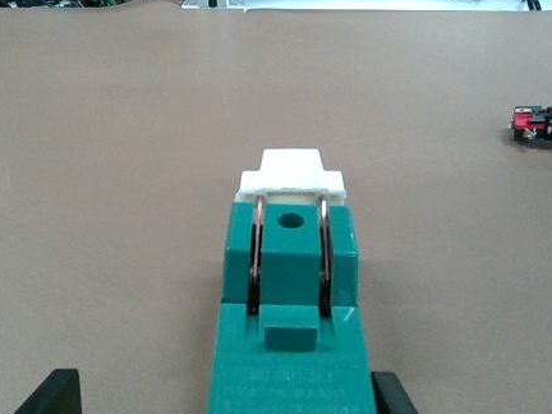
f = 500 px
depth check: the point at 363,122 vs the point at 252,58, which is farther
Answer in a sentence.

The point at 252,58 is further away.

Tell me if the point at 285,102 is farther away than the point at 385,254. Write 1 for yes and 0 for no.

1

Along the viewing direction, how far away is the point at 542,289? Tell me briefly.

About 8.2 inches.

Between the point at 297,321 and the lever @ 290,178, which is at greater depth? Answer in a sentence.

The lever @ 290,178, it's more distant.

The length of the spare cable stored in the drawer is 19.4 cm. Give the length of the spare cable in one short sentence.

The spare cable is 19.4 cm long.

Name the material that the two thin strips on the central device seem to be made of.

Copper-coloured metal

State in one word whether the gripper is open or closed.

Open

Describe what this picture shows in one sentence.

A teal device with a white end and two thin copper-coloured strips sits on a brown surface between dark gripper fingers, with a small red and black object off to the right.

